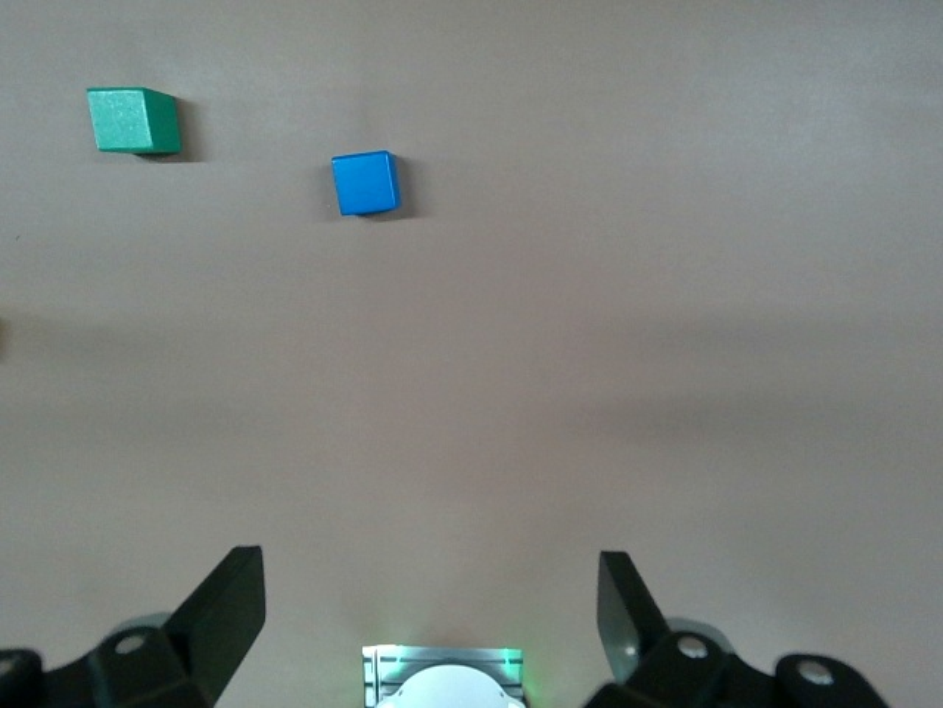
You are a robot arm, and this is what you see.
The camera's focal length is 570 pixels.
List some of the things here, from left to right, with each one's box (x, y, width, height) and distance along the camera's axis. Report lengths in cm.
1. green cube: [87, 87, 94, 66], 47.6 cm
2. blue cube: [332, 150, 69, 65], 49.3 cm

